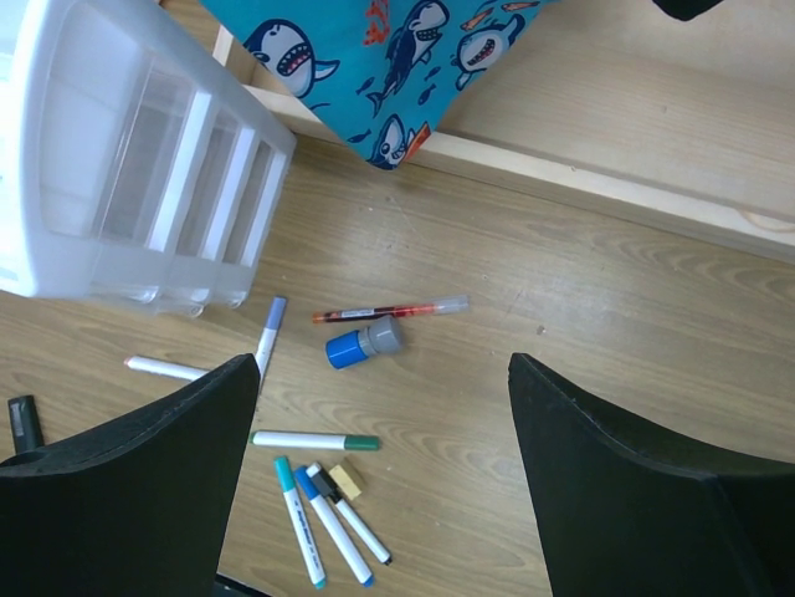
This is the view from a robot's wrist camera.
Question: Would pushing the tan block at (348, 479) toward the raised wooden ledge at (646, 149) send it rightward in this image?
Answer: yes

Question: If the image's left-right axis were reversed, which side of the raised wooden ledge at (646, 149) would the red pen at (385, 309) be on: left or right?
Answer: right

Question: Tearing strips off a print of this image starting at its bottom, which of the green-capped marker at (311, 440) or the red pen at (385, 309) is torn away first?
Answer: the green-capped marker

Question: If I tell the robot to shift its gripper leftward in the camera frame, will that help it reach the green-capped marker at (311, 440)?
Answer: yes

